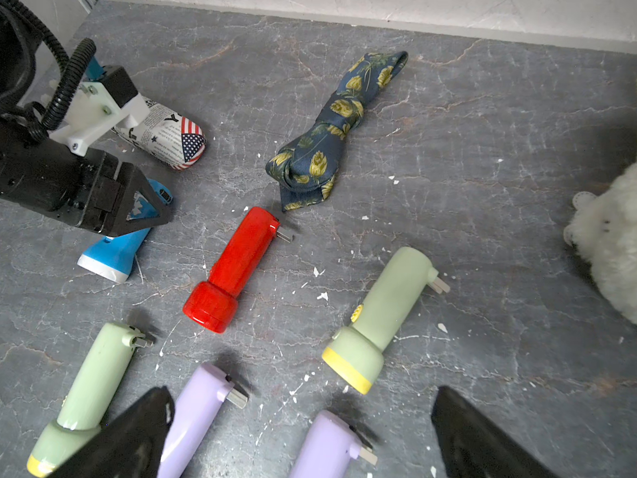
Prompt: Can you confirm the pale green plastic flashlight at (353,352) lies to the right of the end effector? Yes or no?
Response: Yes.

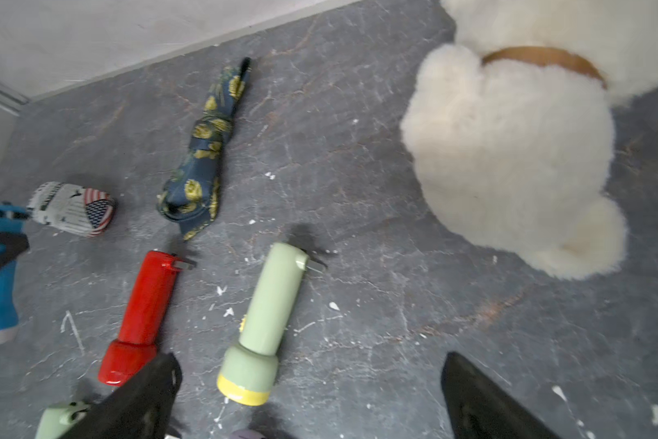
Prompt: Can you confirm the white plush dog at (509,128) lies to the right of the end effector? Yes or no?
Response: Yes.

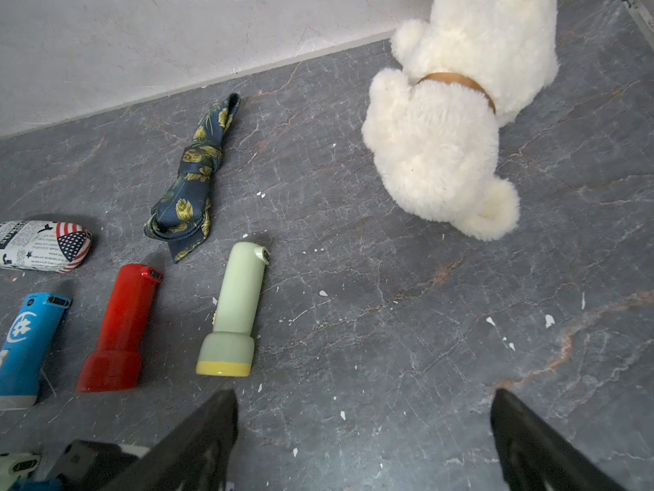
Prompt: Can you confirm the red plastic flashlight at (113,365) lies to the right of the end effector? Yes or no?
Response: No.

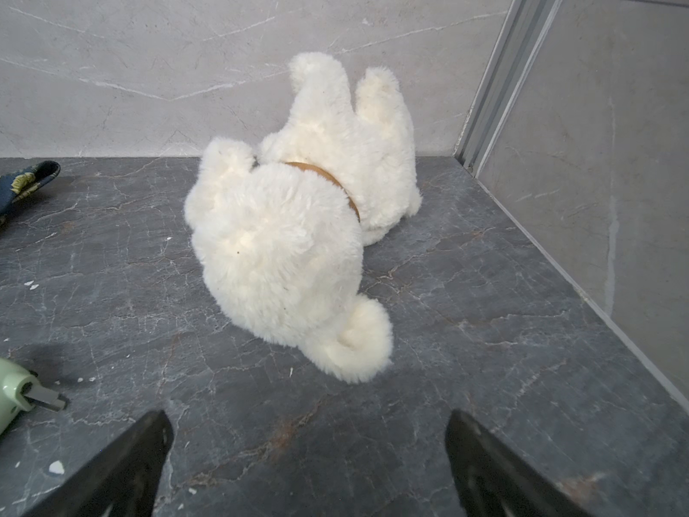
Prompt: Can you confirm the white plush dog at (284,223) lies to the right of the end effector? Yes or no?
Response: No.

